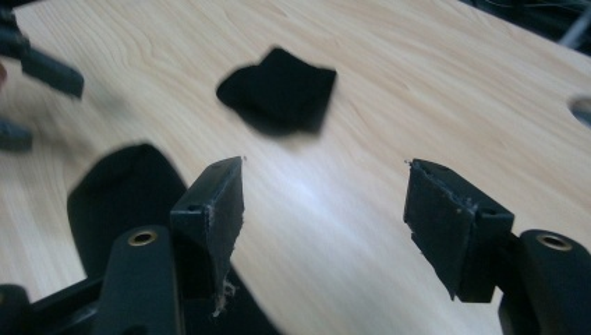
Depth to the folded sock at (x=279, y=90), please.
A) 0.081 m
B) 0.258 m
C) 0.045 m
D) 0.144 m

B

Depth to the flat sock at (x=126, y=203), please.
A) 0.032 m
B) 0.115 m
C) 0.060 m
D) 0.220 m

D

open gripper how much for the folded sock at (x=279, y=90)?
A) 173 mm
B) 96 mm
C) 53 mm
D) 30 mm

B

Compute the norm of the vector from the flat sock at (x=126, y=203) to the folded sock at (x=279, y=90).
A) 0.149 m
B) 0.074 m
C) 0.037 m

A

